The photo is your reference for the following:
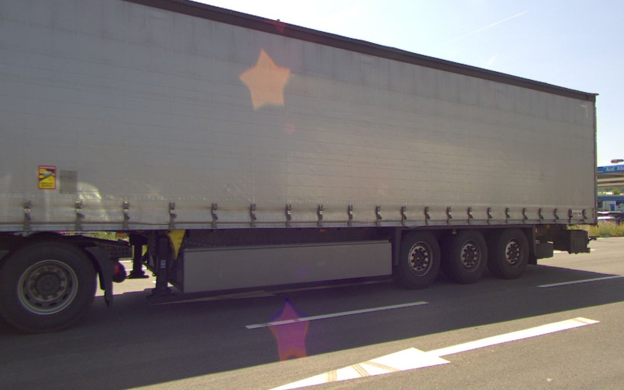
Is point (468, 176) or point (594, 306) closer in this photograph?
point (594, 306)

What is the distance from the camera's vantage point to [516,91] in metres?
9.32

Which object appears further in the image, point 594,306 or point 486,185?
point 486,185

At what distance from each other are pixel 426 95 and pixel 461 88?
93 cm

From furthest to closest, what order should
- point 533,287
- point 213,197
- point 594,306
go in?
point 533,287 → point 594,306 → point 213,197

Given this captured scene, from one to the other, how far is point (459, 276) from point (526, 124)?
11.3 ft

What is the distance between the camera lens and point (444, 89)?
8170 mm

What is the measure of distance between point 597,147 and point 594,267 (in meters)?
2.74

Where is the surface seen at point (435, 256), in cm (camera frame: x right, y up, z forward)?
(228, -109, 828)

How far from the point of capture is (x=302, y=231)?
716 cm

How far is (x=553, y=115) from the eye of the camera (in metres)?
10.1

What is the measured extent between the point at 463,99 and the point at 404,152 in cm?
182

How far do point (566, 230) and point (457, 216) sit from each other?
4.08m

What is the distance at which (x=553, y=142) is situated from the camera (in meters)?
9.95

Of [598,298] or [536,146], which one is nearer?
[598,298]

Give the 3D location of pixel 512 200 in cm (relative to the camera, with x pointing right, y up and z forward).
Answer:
(410, -12, 926)

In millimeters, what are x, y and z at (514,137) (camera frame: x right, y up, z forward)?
(4126, 1129, 9211)

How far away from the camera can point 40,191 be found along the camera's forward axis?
4793 millimetres

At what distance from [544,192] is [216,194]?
739 cm

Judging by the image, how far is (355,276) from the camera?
8.61 metres

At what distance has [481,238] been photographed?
29.2 ft

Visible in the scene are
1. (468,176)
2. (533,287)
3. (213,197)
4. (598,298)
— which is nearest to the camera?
(213,197)

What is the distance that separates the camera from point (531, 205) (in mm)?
9545
